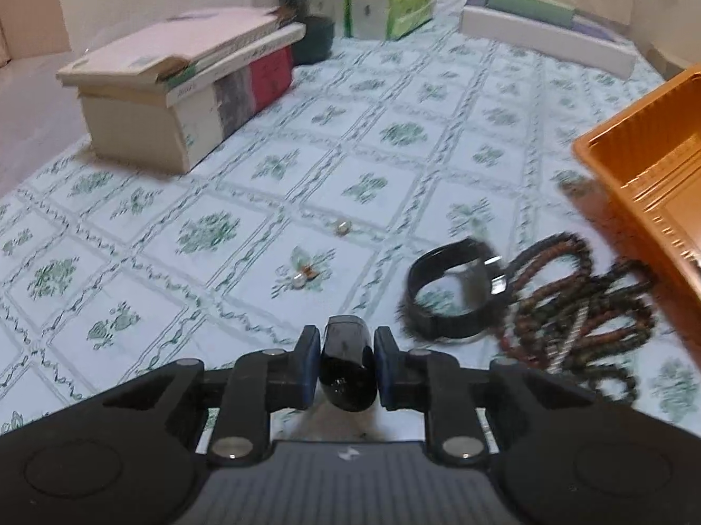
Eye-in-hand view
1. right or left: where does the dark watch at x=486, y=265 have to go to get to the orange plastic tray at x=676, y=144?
right
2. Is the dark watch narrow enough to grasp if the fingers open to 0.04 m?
no
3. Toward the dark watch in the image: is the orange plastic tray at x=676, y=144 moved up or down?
down
